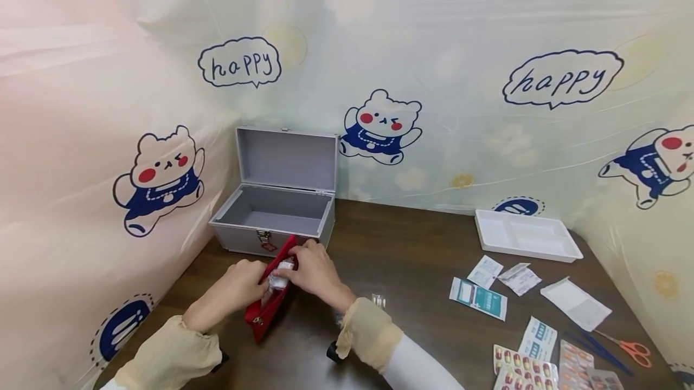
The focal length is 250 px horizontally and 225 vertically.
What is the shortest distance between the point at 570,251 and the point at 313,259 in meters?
0.645

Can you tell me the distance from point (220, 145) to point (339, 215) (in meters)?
0.396

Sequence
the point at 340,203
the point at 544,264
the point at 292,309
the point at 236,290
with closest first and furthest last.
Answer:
the point at 236,290
the point at 292,309
the point at 544,264
the point at 340,203

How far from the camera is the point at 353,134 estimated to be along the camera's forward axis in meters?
0.627

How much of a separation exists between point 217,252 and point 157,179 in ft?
0.850

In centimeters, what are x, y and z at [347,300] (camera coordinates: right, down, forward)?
(-1.5, 17.9, 38.8)

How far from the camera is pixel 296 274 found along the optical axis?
0.436m

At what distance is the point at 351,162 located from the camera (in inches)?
27.44

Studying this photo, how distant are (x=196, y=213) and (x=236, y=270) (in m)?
0.268

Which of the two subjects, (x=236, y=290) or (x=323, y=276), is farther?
(x=323, y=276)

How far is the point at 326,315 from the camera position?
54.9cm

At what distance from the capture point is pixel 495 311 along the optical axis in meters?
0.542

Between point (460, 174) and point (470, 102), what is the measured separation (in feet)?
0.709

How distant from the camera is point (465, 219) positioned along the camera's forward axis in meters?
0.765

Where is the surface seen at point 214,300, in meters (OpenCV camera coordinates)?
(-0.199, 0.165, 0.357)

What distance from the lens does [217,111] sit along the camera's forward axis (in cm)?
58.0

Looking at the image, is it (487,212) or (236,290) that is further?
(487,212)

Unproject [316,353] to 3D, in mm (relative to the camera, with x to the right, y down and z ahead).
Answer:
(-73, 325, 469)

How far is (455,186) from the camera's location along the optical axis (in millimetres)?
699

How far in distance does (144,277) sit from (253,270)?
251 mm

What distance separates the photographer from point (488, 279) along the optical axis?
60.1 cm

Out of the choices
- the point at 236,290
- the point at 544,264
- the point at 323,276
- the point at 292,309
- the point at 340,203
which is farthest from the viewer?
the point at 340,203

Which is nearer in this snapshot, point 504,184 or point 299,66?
point 299,66
